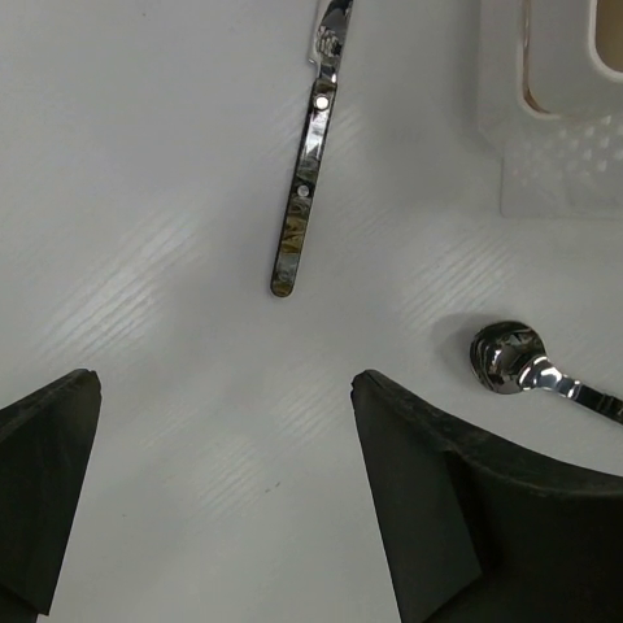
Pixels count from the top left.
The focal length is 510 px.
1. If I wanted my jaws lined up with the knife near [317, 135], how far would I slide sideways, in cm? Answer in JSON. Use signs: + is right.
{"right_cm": 4.4}
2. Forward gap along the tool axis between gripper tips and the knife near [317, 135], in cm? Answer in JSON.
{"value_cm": 15.8}
